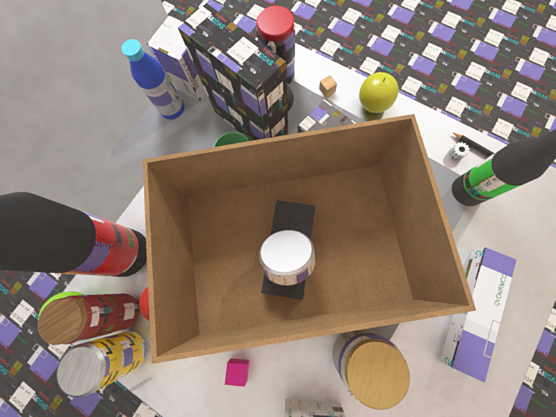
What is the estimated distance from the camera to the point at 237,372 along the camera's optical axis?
18.38 inches

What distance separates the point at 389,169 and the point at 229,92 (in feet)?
0.967

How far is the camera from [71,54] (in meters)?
0.688

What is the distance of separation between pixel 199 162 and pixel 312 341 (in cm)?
34.4

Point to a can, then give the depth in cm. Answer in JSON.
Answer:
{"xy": [99, 363], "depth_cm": 39.5}

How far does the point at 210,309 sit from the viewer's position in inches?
20.45

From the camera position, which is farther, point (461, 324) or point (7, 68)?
point (7, 68)

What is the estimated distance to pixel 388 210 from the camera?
54.8 centimetres

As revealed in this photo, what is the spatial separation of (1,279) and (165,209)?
1281 mm

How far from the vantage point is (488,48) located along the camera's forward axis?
4.594 feet

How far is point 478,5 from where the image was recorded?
4.807ft

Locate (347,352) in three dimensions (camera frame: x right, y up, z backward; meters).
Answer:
(0.095, -0.195, -0.406)

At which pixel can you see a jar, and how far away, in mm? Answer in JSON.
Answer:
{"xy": [279, 35], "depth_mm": 498}

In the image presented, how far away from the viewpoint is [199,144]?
0.603 m

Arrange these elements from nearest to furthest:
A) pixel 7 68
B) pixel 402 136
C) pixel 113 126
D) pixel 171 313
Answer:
pixel 171 313 → pixel 402 136 → pixel 7 68 → pixel 113 126

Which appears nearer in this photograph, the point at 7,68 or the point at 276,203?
the point at 276,203

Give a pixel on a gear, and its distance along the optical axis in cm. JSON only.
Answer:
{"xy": [459, 151], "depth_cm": 55.2}

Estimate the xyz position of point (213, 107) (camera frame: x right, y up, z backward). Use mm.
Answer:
(-129, 203, -600)

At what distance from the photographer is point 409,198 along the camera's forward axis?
1.505 ft

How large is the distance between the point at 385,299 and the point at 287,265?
0.653 ft
